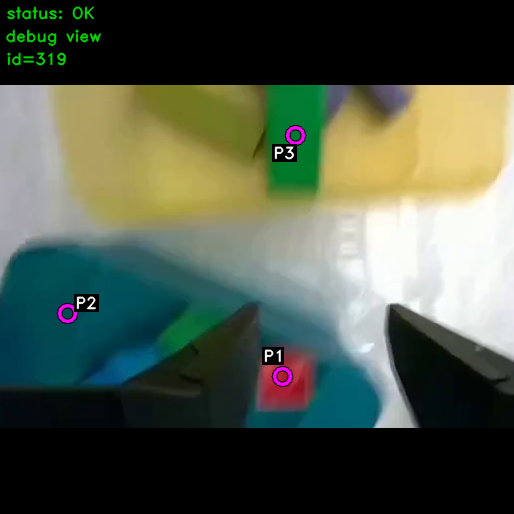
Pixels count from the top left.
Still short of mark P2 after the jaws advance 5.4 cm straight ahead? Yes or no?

yes

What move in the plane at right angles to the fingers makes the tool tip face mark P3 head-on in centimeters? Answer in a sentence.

Aiming the tool tip at mark P3 without moving forward requires 1.0 cm to the left and 6.0 cm up.

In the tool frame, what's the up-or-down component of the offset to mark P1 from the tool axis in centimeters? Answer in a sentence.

Aligning the fingers with mark P1, as seen in the wrist camera, takes a vertical move of 7.1 cm down.

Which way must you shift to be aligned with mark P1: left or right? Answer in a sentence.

Relative to my fingers, mark P1 is on my left.

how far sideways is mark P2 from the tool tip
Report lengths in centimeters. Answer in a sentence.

Lining my fingers up with mark P2 takes a sideways move of 15.0 cm to the left.

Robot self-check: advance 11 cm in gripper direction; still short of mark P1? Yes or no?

no

